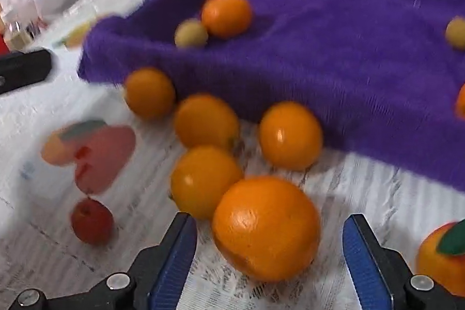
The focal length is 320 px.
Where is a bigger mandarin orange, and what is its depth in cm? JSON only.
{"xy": [266, 225], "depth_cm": 9.8}
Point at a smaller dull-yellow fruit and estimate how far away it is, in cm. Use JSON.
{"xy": [191, 35], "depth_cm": 21.7}
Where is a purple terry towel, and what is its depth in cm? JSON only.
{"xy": [344, 38], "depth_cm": 22.7}
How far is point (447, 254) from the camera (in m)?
0.123
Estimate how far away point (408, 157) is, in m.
0.147
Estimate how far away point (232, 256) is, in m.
0.102
